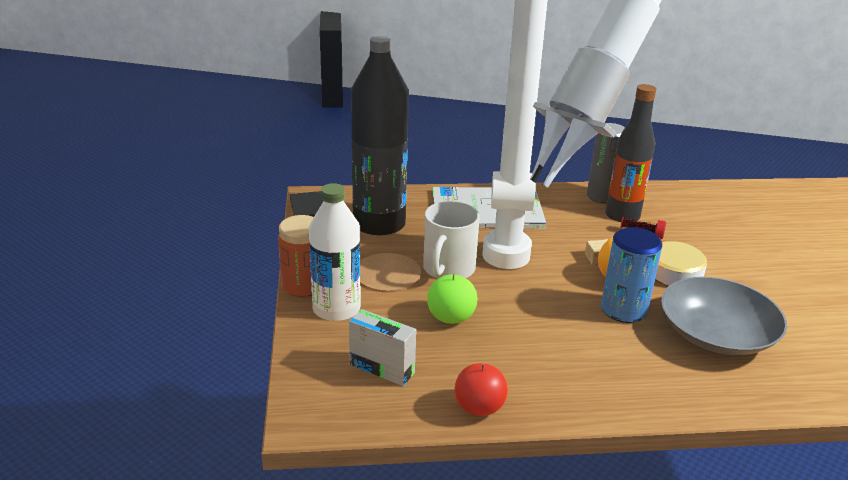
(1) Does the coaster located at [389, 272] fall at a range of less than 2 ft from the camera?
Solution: No.
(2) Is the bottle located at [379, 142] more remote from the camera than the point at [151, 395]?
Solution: No.
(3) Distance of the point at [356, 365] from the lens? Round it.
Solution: 3 ft.
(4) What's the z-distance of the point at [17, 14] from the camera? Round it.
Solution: 15 ft.
